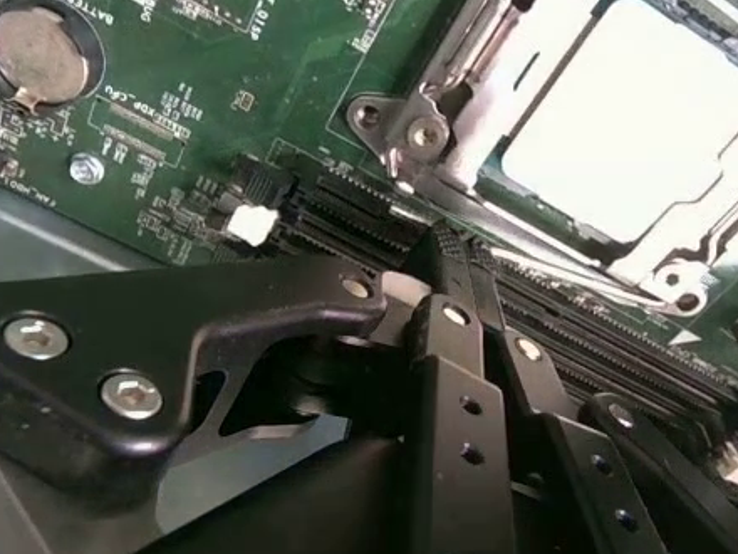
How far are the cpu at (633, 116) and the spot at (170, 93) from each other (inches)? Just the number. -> 3.9
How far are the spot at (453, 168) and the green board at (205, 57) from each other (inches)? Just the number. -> 2.3
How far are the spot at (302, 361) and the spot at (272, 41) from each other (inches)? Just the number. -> 2.9
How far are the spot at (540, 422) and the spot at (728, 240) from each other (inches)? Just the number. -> 3.3
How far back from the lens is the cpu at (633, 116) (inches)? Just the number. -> 5.3
